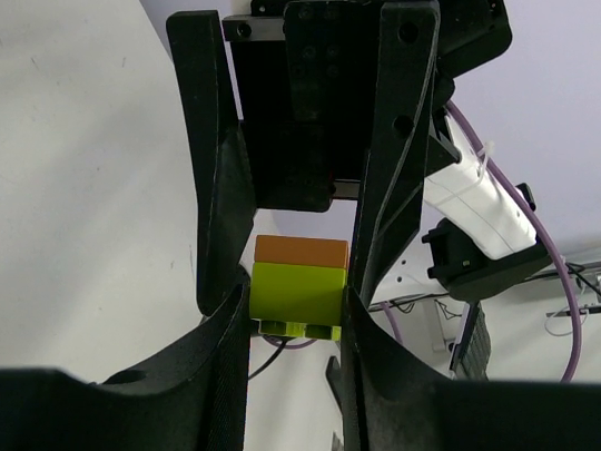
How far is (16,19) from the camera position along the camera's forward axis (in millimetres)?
468

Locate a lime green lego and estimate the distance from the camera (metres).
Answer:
(298, 294), 0.139 metres

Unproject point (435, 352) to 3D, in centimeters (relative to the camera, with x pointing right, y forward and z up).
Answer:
(31.9, 100.3, -29.9)

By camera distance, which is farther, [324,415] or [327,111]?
[324,415]

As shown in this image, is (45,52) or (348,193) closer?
(348,193)

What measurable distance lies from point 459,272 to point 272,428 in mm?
464

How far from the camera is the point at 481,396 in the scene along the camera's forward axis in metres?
0.03

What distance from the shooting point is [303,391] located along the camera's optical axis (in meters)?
0.89

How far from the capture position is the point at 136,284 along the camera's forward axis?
1.742ft

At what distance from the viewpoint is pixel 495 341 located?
111.0cm

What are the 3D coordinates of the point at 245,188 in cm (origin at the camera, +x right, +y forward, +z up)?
(-2.6, 20.8, 1.7)

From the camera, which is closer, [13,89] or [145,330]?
[13,89]

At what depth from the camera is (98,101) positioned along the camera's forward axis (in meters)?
0.55

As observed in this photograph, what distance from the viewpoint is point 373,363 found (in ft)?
0.27

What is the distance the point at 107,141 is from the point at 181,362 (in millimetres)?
527

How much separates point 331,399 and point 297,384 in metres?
0.19

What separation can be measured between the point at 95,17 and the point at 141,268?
1.098ft

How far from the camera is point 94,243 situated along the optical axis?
1.601 ft

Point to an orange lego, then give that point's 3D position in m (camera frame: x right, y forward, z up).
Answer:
[301,249], at (0.000, 0.144, -0.008)
